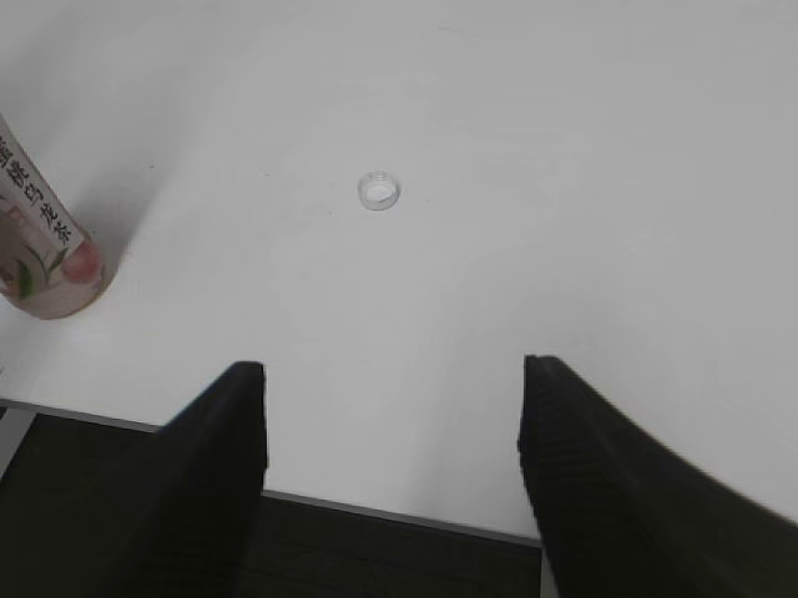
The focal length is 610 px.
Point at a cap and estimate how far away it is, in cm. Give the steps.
Pixel: (378, 189)
Edge pixels: (358, 191), (399, 191)
Size in the image = 399 − 358 = 41 px
Real size ≈ 3.2 cm
Depth = focal length × real size / size in the image = 610 × 3.2 / 41 = 47.6 cm
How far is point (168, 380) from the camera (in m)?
0.387
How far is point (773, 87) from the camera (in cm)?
52.1
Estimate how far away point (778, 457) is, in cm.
34.6
